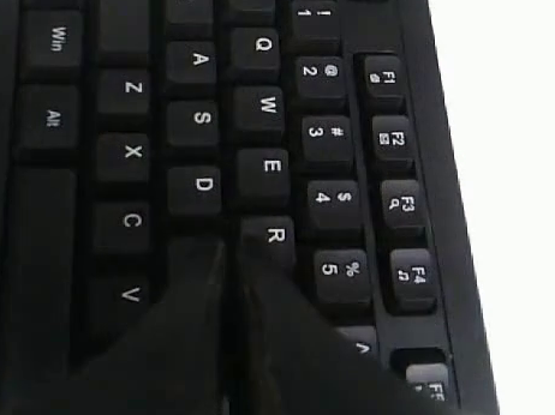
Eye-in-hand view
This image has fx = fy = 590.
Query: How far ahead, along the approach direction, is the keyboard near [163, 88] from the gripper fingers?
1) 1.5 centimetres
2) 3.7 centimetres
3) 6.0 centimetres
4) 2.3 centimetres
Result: 3) 6.0 centimetres
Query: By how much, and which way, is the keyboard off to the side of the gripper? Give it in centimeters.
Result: Left 1.7 centimetres
